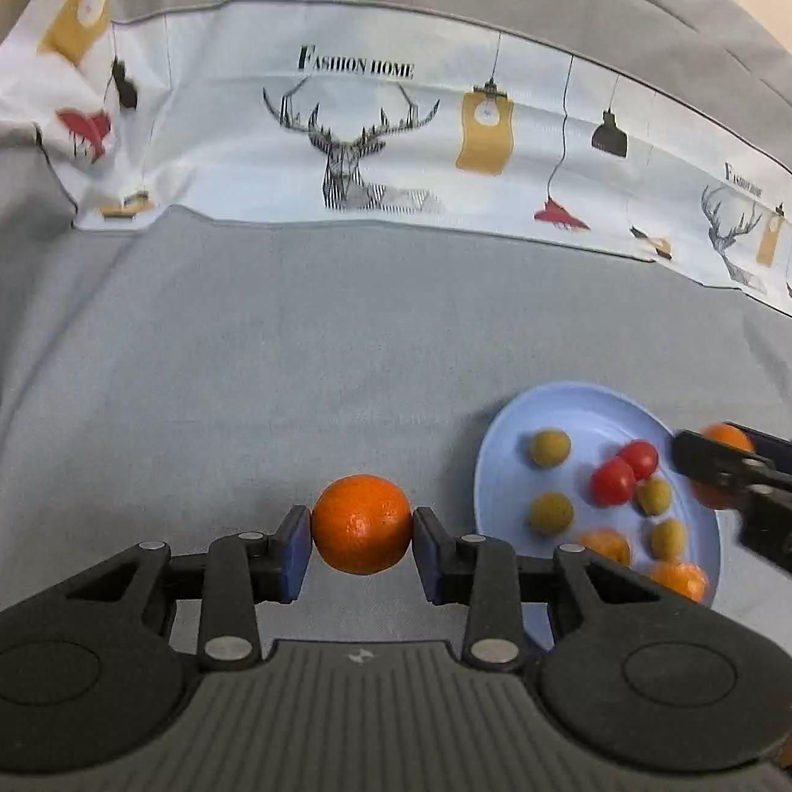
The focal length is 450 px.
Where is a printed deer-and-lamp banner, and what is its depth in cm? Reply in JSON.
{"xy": [354, 111], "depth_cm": 42.5}
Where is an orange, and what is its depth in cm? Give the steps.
Position in the image: (361, 515)
Edges: (361, 474), (361, 574)
Size in the image = 574 - 474 = 100 px
Physical size ≈ 3.4 cm
Distance = focal length · physical size / size in the image = 450 · 3.4 / 100 = 15.3 cm
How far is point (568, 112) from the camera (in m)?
0.427
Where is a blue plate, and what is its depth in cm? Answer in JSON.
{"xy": [597, 419], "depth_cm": 30.2}
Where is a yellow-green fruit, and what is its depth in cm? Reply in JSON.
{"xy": [551, 512], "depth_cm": 24.5}
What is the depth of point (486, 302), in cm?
36.7
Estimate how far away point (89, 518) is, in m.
0.216
